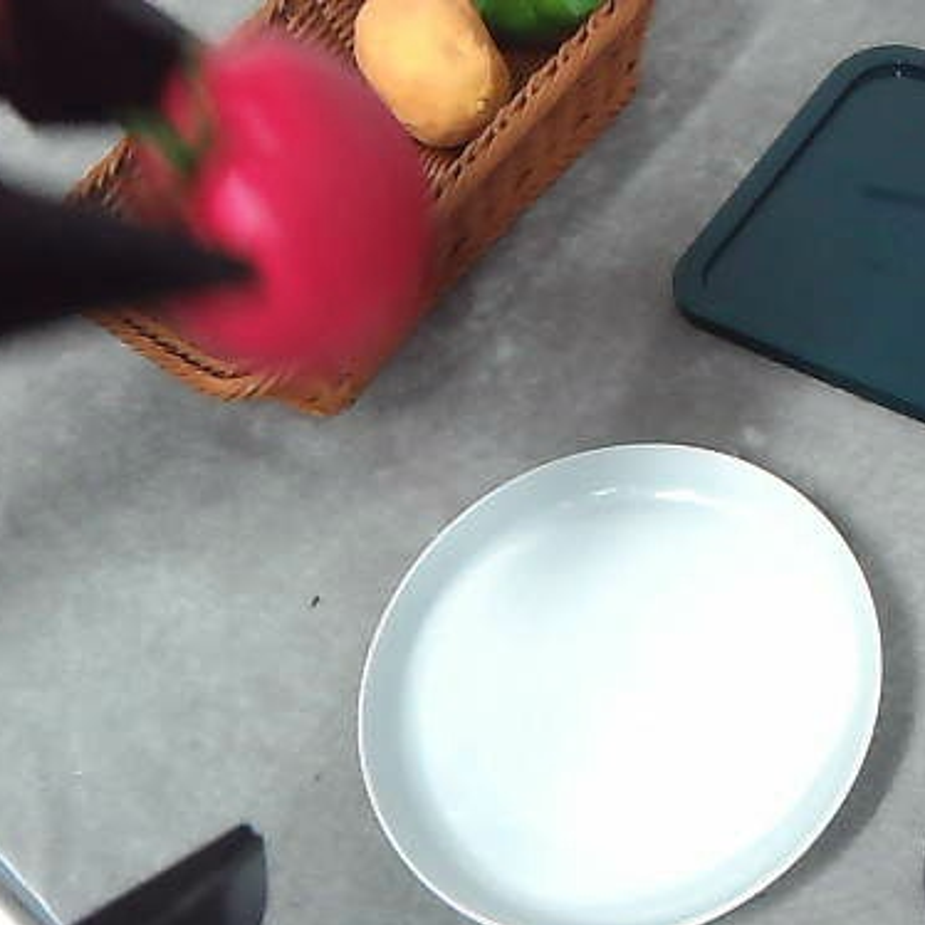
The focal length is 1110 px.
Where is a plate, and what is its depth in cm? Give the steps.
Position in the image: (622, 693)
Edge pixels: (359, 696), (881, 696)
Span in the image = 881 - 359 = 522 px
Actual span ≈ 18.5 cm
Distance from the camera = focal length * actual span / span in the image = 1110 * 18.5 / 522 = 39.3 cm
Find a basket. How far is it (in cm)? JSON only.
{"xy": [505, 124], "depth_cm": 46.6}
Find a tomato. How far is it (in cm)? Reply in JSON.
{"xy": [295, 201], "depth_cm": 25.3}
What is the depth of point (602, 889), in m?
0.36
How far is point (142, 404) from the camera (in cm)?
54.2
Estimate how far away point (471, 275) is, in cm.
51.8
